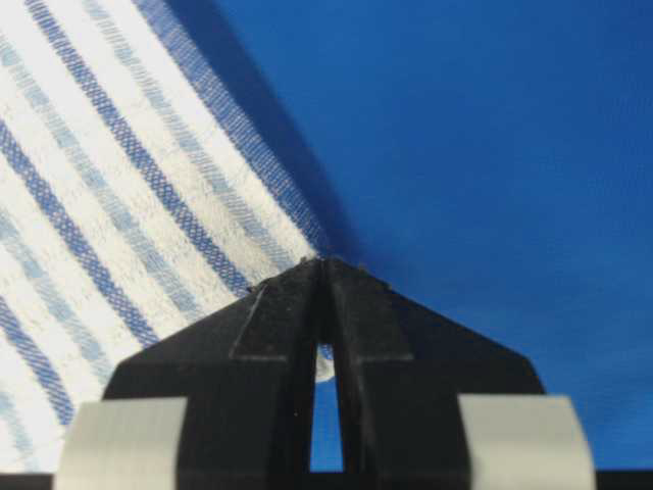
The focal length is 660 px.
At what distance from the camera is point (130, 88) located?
0.174m

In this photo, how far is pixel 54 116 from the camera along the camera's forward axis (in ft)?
0.570

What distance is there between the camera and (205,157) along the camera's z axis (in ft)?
0.569
